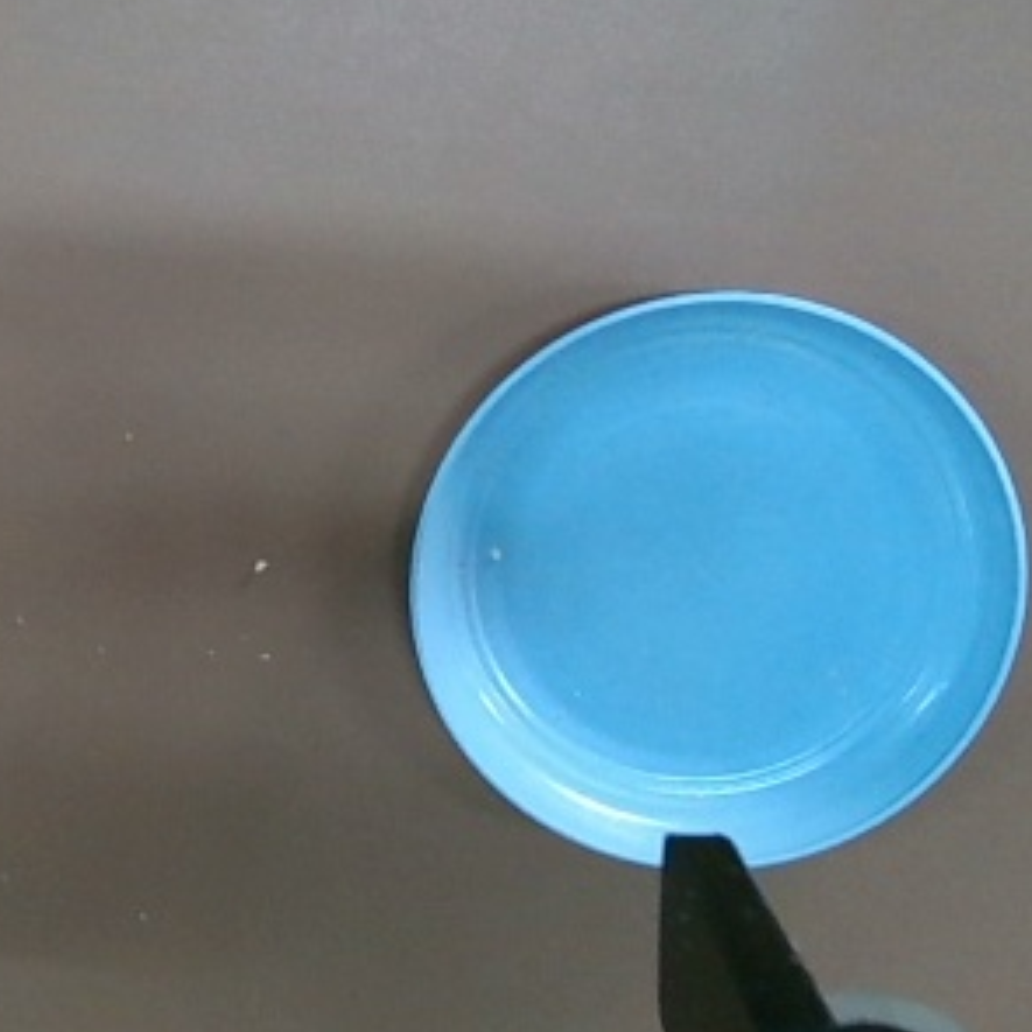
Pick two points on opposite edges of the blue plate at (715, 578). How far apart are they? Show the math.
Real size ≈ 19.8 cm
Edge pixels: (414, 578), (1026, 578)
Size in the image = 1026 − 414 = 612 px
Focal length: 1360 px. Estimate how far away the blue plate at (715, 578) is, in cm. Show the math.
Distance = focal length × real size ÷ size in the image = 1360 × 19.8 ÷ 612 = 44.0 cm
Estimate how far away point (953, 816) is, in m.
0.479
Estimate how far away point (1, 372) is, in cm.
45.9
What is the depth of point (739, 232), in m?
0.443
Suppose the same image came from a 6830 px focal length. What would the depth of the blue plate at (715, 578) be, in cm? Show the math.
Distance = focal length × real size ÷ size in the image = 6830 × 19.8 ÷ 612 = 221.0 cm
